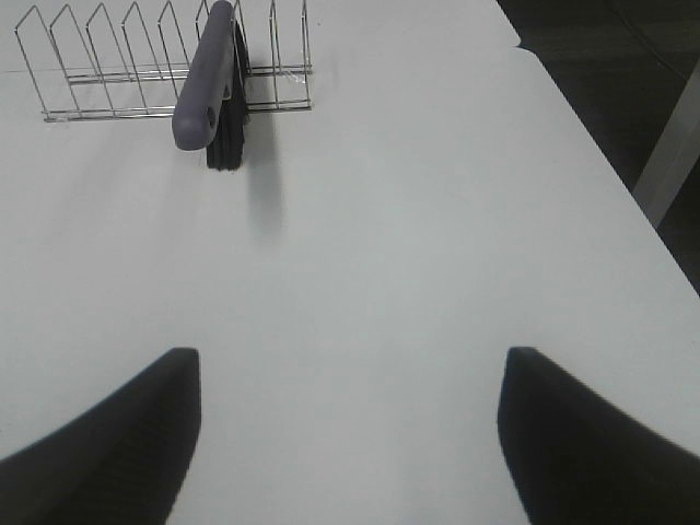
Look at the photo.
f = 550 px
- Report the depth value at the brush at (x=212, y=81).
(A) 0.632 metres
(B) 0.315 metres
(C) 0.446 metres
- C
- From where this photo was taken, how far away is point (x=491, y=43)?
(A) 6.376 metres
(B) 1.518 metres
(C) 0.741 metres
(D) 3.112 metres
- C
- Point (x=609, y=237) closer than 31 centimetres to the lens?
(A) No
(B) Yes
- A
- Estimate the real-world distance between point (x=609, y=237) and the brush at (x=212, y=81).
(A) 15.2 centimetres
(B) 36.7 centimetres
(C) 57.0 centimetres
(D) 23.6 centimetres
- B
